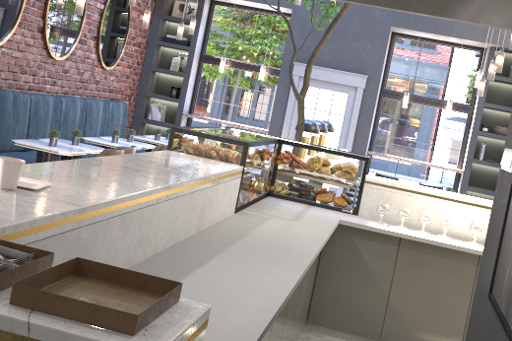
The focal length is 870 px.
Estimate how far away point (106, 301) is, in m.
1.621
